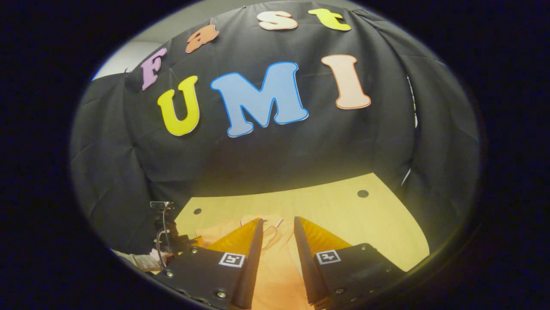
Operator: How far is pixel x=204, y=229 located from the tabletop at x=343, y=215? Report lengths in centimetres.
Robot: 57.2
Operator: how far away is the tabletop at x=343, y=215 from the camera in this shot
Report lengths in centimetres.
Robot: 42.3
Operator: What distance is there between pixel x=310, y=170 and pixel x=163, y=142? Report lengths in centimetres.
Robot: 84.2
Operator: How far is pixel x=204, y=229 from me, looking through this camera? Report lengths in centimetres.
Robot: 46.4
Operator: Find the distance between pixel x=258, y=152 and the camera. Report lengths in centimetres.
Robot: 62.6
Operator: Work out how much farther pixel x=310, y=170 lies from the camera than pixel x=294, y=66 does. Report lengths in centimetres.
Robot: 20.8
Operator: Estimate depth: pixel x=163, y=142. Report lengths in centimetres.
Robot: 59.3
